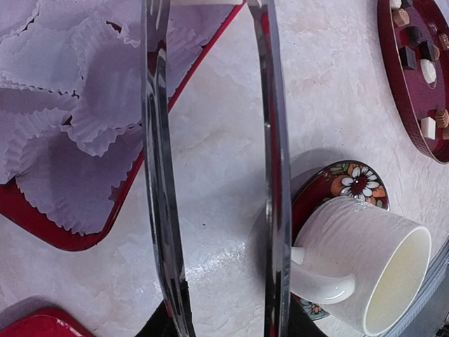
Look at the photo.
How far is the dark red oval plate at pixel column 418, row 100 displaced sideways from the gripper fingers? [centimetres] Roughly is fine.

right 27 centimetres

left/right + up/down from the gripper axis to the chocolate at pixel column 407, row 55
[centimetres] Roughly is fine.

right 22 centimetres / up 11 centimetres

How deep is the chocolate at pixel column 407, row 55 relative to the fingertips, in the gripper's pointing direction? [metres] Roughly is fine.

0.19 metres

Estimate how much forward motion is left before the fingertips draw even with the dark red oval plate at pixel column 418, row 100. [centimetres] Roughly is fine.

21 centimetres

